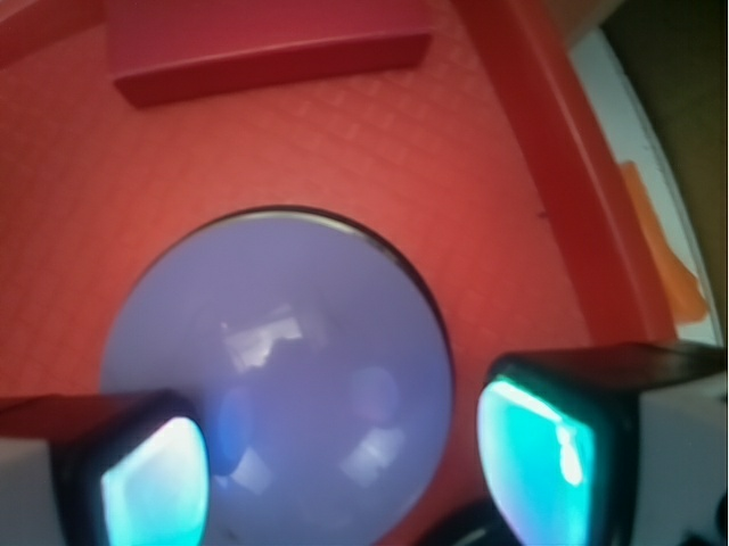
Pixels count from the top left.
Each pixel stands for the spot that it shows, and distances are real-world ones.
the spot at 643,33 to the spot at 523,110 dist: 2.2 inches
distance camera to the spot at 435,50: 4.3 inches
line length the spot at 435,50 to the spot at 531,118: 1.4 inches
camera depth of the spot at 531,118: 4.0 inches
line length the spot at 433,193 to the spot at 174,207: 2.8 inches
the spot at 469,83 distance to camera: 4.3 inches
the spot at 523,110 depth (from camera): 4.1 inches
the spot at 174,207 z-depth: 4.0 inches
